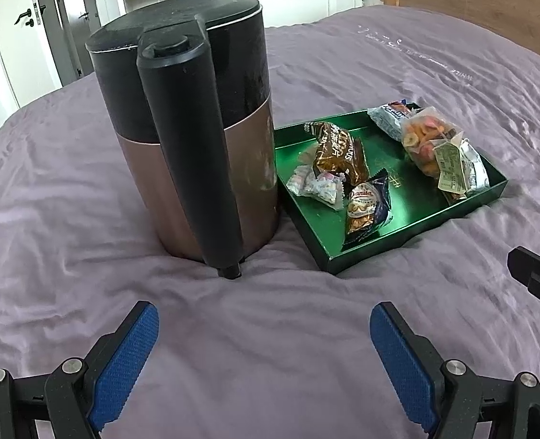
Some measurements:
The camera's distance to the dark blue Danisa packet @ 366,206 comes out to 286 mm.
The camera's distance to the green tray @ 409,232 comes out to 268 mm.
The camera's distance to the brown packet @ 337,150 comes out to 332 mm.
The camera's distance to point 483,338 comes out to 185 mm.
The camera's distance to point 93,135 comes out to 470 mm.
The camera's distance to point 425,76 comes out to 565 mm.
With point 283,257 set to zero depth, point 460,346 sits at -98 mm.
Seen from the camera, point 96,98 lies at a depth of 631 mm.
